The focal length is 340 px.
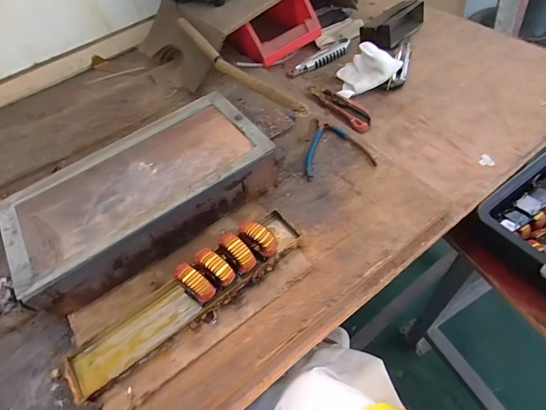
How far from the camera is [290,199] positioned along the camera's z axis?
50.4 cm

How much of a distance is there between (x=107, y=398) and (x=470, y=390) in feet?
2.835

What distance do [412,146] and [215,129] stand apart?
1.056 feet

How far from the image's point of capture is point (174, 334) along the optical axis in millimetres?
403

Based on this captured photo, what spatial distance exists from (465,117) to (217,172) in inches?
17.92

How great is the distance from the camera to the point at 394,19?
0.721m

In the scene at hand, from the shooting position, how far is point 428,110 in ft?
2.014

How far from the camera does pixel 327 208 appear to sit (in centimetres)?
48.9

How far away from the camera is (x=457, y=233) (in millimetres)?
521

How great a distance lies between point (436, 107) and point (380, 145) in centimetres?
13.6

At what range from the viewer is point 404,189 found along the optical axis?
1.577 ft

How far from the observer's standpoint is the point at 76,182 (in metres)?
0.472

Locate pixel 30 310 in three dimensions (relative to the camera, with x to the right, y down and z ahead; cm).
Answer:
(-26.4, 11.5, 38.9)

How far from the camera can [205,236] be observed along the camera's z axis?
48.6 centimetres

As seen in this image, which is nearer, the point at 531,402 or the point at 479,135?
the point at 479,135

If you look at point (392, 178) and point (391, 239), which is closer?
point (391, 239)

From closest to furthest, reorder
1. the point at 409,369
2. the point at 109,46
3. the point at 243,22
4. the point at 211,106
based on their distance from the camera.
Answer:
the point at 211,106 < the point at 243,22 < the point at 109,46 < the point at 409,369

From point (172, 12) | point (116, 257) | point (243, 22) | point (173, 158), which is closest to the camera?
point (116, 257)

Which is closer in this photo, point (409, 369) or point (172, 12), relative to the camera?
point (172, 12)

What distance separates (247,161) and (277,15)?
19.93 inches

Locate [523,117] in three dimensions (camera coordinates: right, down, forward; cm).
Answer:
(43.8, -15.4, 58.1)

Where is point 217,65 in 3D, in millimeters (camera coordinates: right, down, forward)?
(-101, -255, 634)

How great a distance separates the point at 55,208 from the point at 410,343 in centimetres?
103.1
